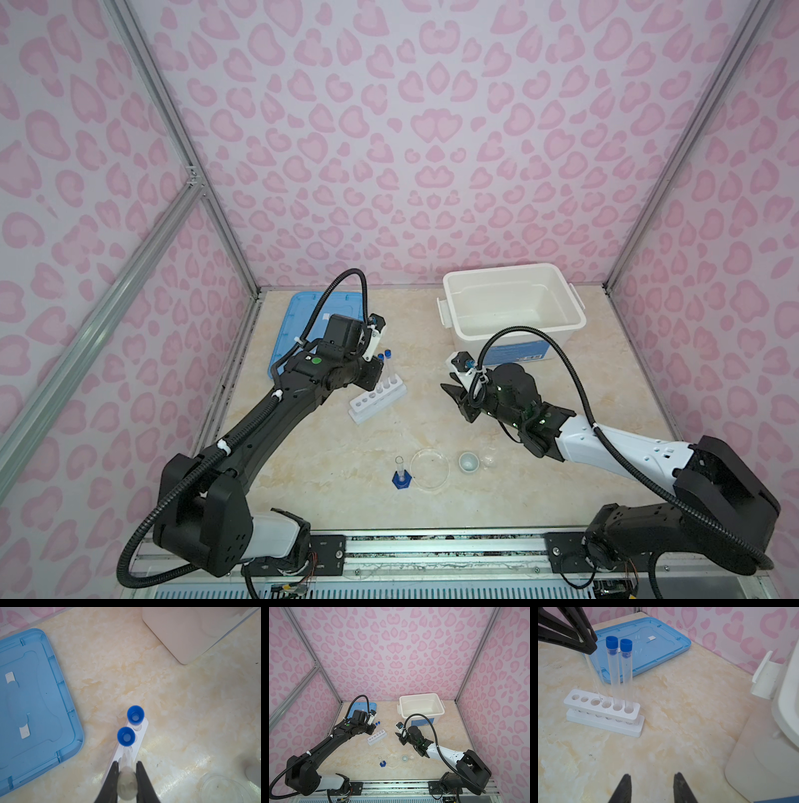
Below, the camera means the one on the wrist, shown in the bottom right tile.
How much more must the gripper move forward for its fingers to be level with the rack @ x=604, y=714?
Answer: 0.156 m
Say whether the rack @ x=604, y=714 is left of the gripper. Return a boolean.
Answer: true
